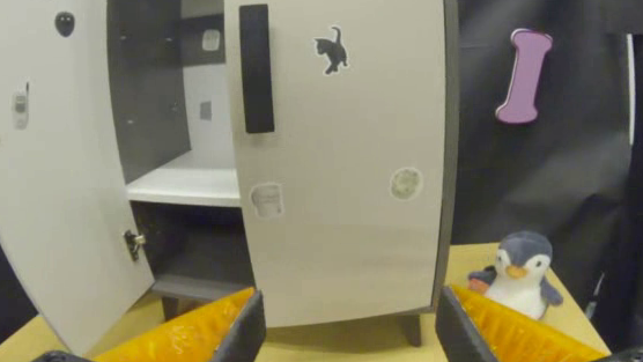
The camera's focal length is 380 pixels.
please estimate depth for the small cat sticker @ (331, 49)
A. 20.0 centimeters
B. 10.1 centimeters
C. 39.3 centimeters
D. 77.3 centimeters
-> C. 39.3 centimeters
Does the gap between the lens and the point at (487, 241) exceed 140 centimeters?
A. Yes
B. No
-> B. No
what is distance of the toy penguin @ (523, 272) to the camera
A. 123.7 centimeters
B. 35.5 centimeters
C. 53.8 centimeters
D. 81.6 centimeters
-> C. 53.8 centimeters
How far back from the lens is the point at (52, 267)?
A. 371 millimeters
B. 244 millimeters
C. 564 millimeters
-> A. 371 millimeters
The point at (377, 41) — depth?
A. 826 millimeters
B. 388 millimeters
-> B. 388 millimeters
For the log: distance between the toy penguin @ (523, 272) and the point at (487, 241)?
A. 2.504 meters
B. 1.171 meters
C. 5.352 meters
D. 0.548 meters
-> D. 0.548 meters
